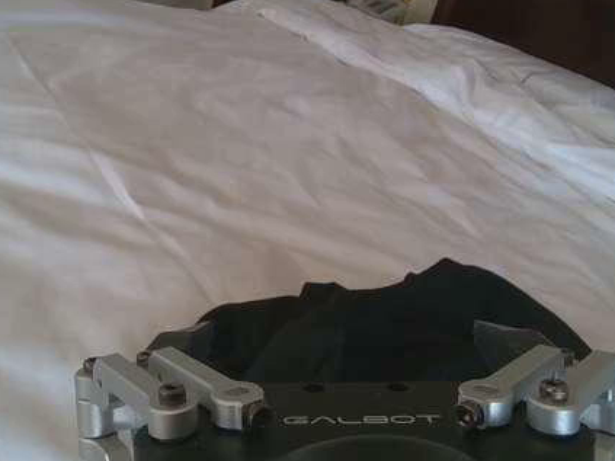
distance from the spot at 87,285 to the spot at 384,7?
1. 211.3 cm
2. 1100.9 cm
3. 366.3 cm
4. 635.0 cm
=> 1
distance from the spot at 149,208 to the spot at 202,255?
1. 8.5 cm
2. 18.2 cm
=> 1
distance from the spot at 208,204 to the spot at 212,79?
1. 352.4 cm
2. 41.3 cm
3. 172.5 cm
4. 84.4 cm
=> 2
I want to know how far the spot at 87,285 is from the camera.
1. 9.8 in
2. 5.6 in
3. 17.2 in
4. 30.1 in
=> 3
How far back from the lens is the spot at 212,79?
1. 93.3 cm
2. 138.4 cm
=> 1
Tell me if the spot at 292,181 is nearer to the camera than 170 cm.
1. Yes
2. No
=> 1
